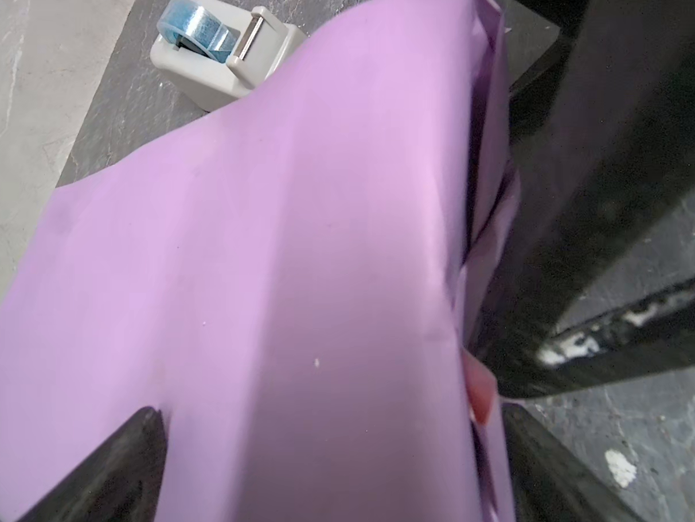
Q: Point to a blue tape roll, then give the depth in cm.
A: (198, 29), 23.4 cm
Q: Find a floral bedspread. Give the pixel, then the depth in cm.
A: Not in view.
